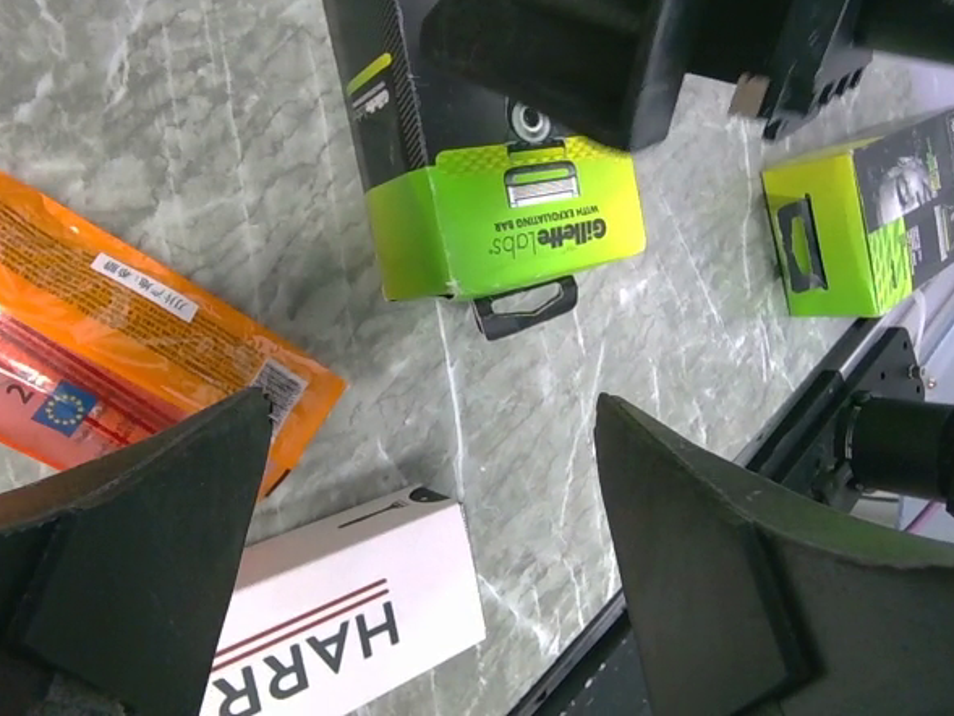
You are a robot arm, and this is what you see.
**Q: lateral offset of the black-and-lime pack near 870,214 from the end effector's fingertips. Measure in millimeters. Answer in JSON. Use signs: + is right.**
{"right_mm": 238}

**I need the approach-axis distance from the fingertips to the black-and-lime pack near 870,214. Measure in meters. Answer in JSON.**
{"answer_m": 0.199}

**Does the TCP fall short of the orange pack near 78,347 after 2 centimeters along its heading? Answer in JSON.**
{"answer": true}

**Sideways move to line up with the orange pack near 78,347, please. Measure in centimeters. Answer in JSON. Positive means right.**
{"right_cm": -10.5}

